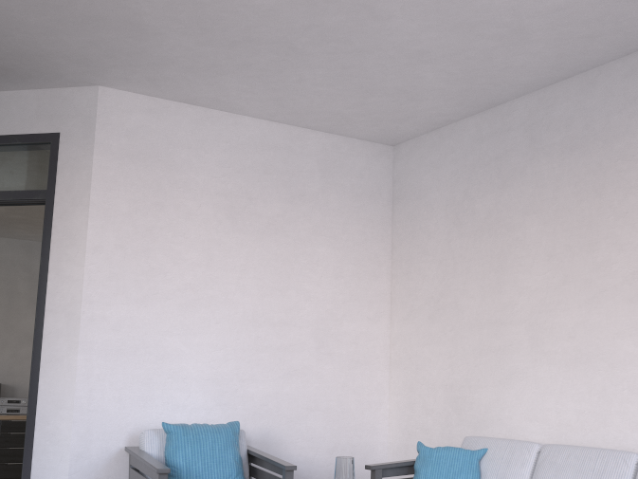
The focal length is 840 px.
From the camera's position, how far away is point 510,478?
4.64 meters

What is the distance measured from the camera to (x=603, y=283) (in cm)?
458

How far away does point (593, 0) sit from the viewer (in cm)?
398

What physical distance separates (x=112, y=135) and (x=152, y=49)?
0.84m

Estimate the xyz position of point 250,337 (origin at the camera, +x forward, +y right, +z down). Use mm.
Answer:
(5740, -463, 664)

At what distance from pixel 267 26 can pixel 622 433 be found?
9.32 ft

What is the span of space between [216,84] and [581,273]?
2.51 meters

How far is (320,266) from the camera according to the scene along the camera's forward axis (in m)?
6.09

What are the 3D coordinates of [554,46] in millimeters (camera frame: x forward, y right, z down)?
(4543, 1283, -1051)

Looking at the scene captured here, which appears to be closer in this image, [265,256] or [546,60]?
[546,60]

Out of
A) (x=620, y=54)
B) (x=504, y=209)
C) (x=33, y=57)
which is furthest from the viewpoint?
(x=504, y=209)

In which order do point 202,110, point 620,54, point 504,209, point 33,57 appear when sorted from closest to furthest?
point 620,54 → point 33,57 → point 504,209 → point 202,110

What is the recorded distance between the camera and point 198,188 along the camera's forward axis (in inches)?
224

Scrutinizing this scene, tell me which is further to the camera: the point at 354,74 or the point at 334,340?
the point at 334,340

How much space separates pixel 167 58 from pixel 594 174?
255 cm

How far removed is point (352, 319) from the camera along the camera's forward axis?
6163mm

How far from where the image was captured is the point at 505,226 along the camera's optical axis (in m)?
5.32

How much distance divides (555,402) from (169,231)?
2.66 meters

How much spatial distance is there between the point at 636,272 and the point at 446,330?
1631 millimetres

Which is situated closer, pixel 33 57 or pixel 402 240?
pixel 33 57

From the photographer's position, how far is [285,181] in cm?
604

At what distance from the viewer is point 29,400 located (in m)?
5.19

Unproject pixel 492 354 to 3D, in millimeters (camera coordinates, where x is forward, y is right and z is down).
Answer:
(5298, 1103, 729)
